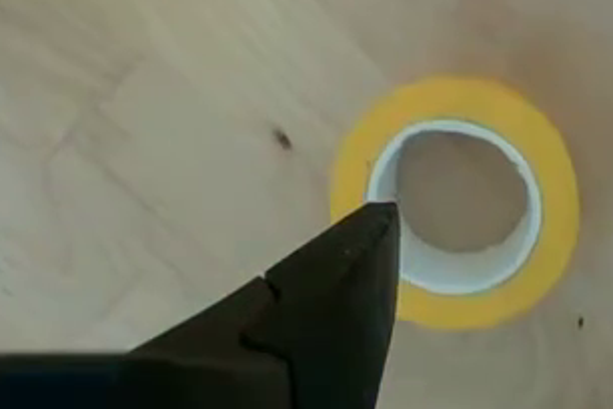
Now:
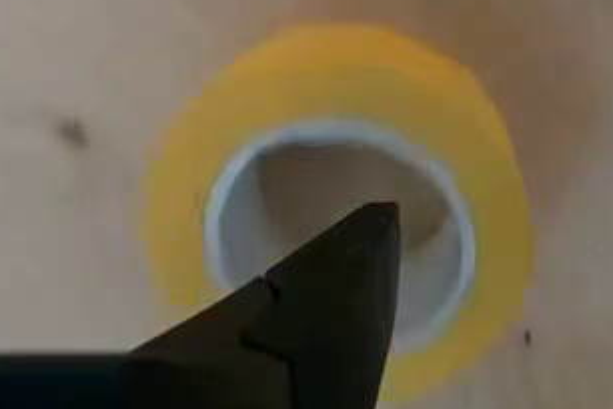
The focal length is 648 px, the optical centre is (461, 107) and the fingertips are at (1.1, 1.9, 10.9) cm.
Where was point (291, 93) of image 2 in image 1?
[429, 103]
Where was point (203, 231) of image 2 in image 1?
[369, 190]
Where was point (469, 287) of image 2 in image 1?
[531, 253]
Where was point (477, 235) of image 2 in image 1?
[542, 209]
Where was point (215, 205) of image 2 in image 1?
[376, 173]
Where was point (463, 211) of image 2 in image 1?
[535, 193]
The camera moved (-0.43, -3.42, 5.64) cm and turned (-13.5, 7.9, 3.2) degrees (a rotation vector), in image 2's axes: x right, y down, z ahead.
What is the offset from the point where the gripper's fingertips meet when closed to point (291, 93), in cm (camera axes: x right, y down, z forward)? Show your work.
In image 1: (429, 103)
Lens distortion: small
Corrected for the turn = (429, 103) rotated by (13.5, -7.9, -3.2) degrees = (331, -50)
Parallax in y = -50 - 93 = -143 px
Pixels from centre = -50 - 107 = -157 px
Depth = (focal length · move down - pixels from centre · move ahead) / parallax = (648 · (-3.42) - (-157) · 5.64) / (-143) = (-2216.16 - (-885.48)) / (-143) = -1330.68 / (-143) = 9.3 cm
Right of the camera = (x - centre x) · depth / focal length = (291 - 461) · 9.3 / 648 = -2.4 cm
Down from the camera = (y - centre y) · depth / focal length = (93 - 107) · 9.3 / 648 = -0.2 cm
Offset = (right, down, depth) - fingertips = (-2.4, -0.2, 9.3) - (1.1, 1.9, 10.9) = (-3.5, -2.1, -1.6) cm
Is that point where the fingertips would close? no
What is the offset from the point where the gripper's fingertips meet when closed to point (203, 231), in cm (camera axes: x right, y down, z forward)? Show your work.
In image 1: (369, 190)
Lens distortion: small
Corrected for the turn = (369, 190) rotated by (13.5, -7.9, -3.2) degrees = (276, 44)
Parallax in y = 44 - 231 = -187 px
Pixels from centre = 44 - 107 = -63 px
Depth = (focal length · move down - pixels from centre · move ahead) / parallax = (648 · (-3.42) - (-63) · 5.64) / (-187) = (-2216.16 - (-355.32)) / (-187) = -1860.84 / (-187) = 10.0 cm
Right of the camera = (x - centre x) · depth / focal length = (203 - 461) · 10.0 / 648 = -4.0 cm
Down from the camera = (y - centre y) · depth / focal length = (231 - 107) · 10.0 / 648 = 1.9 cm
Offset = (right, down, depth) - fingertips = (-4.0, 1.9, 10.0) - (1.1, 1.9, 10.9) = (-5.1, 0.0, -0.9) cm
Is that point where the fingertips would close? no
